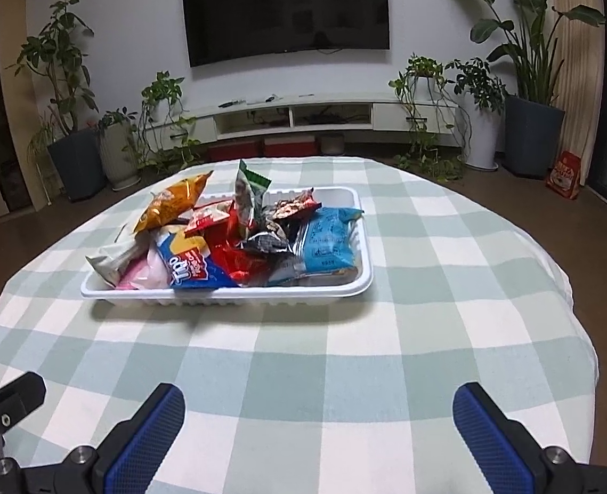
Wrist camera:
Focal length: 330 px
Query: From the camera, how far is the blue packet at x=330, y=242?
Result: Looks like 10.8 inches.
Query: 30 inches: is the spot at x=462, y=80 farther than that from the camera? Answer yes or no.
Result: yes
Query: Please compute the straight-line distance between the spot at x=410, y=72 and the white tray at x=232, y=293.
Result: 75.3 inches
